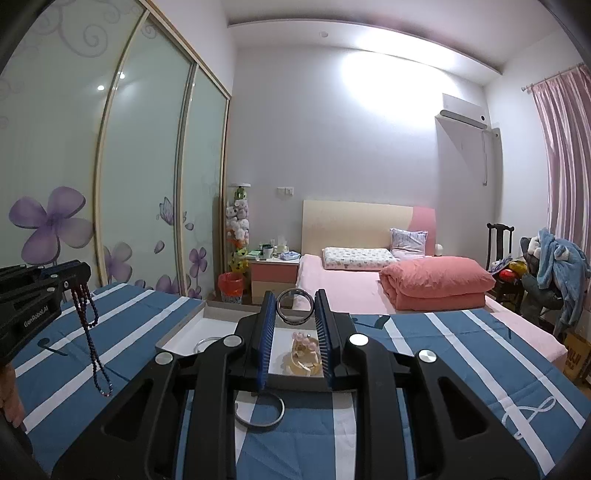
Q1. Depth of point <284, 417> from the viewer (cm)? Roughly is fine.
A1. Approx. 22 cm.

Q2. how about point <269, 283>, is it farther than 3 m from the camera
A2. No.

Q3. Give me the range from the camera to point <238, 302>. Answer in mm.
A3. Approx. 2087 mm.

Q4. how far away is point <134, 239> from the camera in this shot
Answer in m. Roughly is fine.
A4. Approx. 1.11 m.

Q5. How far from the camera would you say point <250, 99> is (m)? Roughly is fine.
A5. Approx. 2.24 m.

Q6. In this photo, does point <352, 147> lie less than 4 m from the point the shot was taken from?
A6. Yes.

